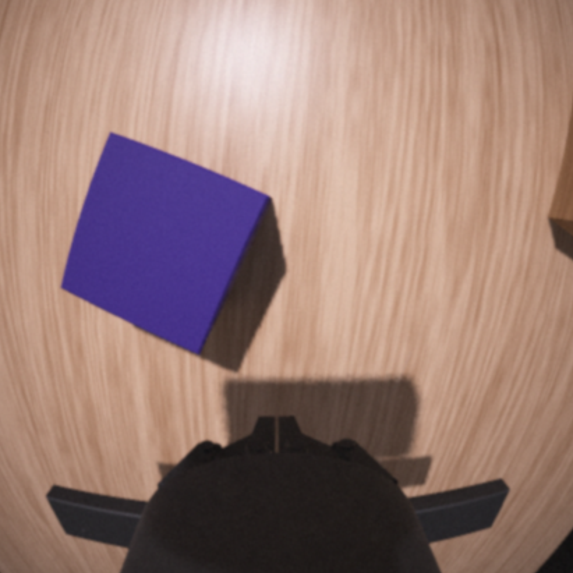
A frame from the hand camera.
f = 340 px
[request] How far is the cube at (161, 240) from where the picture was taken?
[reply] 7.7 cm
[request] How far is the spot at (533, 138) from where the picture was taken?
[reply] 11.2 cm
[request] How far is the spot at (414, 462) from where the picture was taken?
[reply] 14.8 cm
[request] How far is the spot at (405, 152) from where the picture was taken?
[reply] 11.5 cm
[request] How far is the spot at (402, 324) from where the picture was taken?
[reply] 13.0 cm
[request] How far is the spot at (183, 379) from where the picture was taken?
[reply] 13.4 cm
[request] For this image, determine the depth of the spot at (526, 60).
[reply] 10.3 cm
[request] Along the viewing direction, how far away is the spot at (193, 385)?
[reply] 13.5 cm
